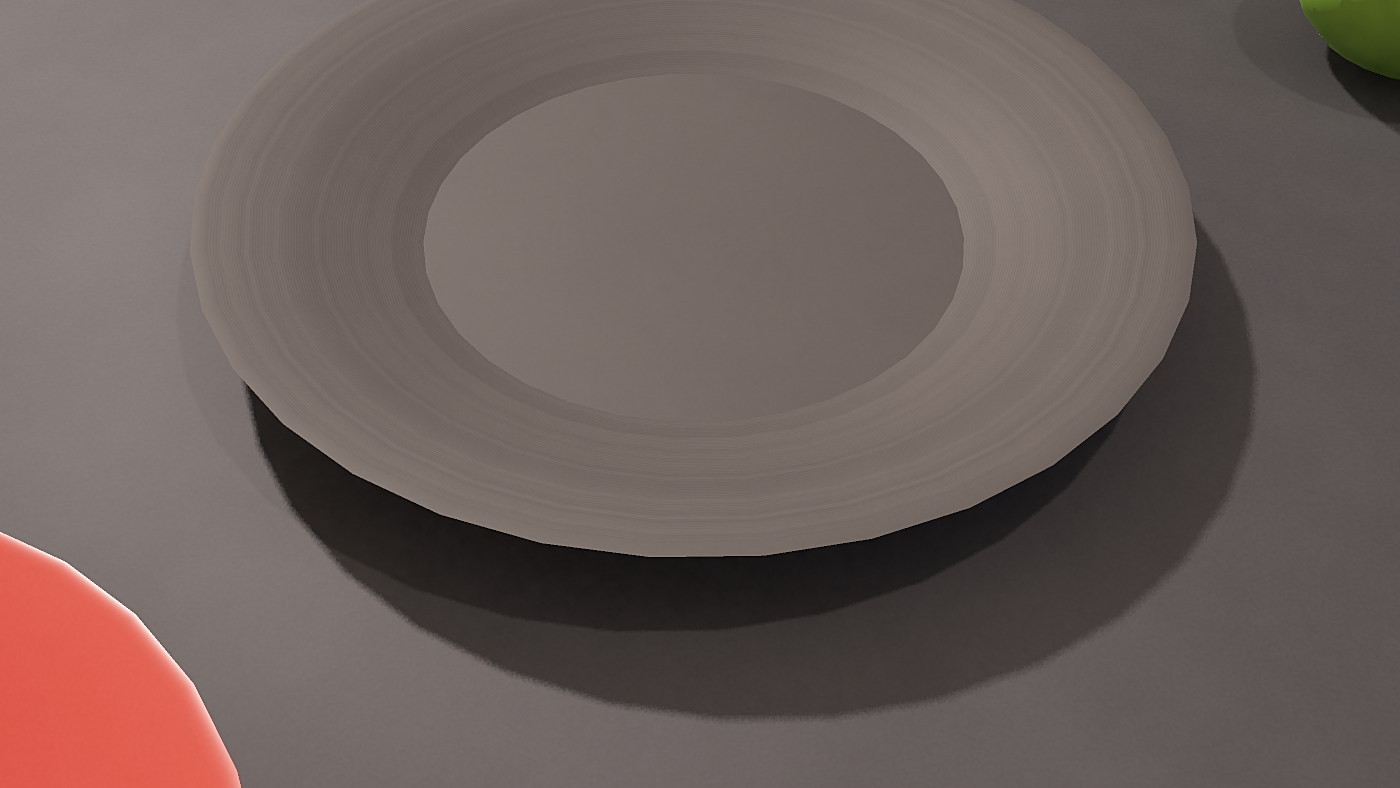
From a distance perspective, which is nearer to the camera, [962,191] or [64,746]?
[64,746]

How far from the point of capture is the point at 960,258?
296 mm

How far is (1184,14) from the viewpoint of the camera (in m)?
0.372

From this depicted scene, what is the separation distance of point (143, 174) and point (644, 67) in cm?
12.1

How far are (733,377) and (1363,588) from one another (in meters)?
0.119

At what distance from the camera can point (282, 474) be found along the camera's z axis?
258 millimetres

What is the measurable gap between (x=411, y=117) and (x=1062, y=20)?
0.174 m

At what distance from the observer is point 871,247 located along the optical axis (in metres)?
0.298

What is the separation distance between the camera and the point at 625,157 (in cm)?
31.9

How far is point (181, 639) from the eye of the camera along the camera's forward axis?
23.3 cm

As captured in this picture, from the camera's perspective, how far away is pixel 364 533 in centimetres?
24.8

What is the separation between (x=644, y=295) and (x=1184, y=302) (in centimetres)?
10.6

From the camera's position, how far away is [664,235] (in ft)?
0.984

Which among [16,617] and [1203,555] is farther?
[1203,555]

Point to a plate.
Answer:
[693, 260]

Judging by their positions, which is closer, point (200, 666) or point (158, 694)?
point (158, 694)

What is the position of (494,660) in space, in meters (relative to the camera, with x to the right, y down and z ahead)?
(-0.034, 0.044, 0.230)

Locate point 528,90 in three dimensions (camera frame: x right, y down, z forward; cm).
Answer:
(-4.1, -7.3, 33.4)
